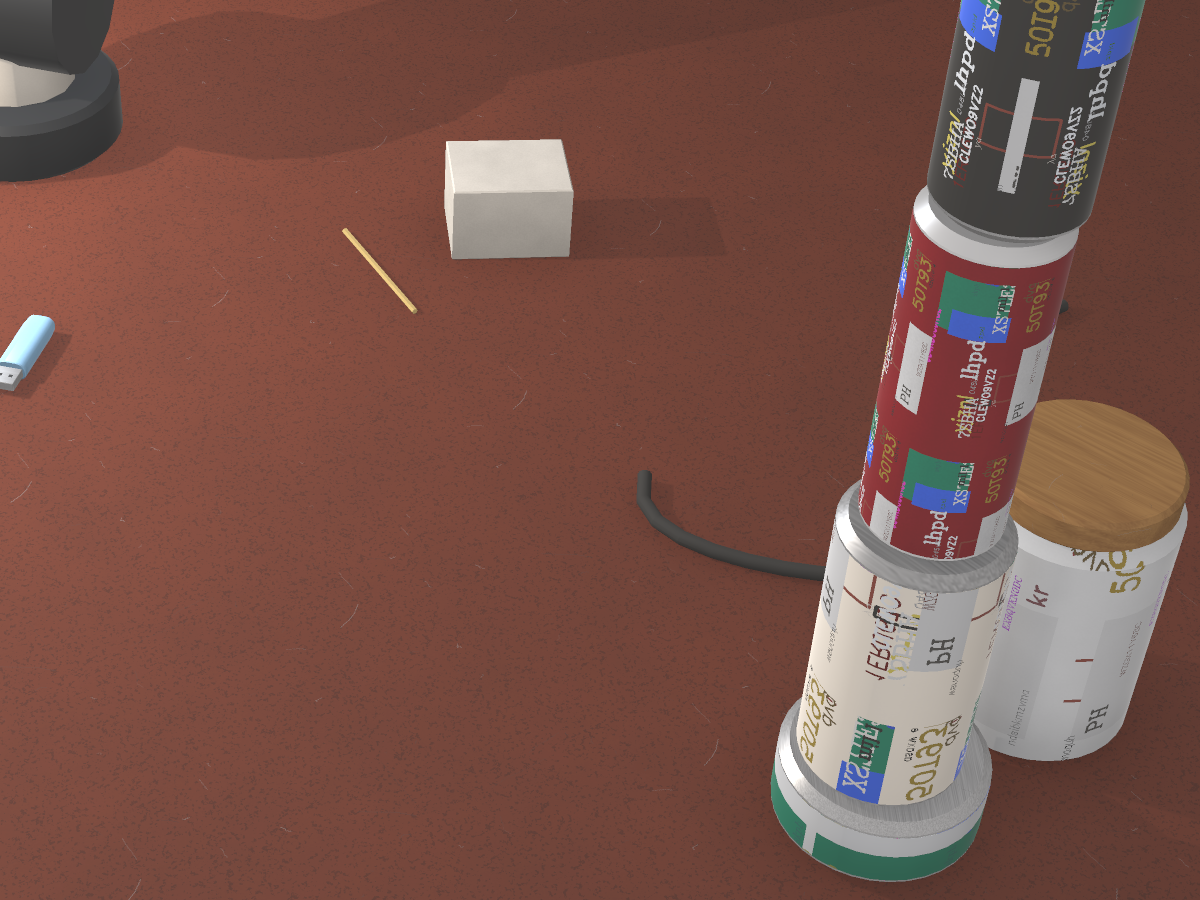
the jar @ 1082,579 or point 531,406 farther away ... point 531,406
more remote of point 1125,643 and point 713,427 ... point 713,427
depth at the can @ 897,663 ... 31.1 inches
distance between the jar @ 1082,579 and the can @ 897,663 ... 3.8 inches
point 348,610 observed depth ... 37.6 inches
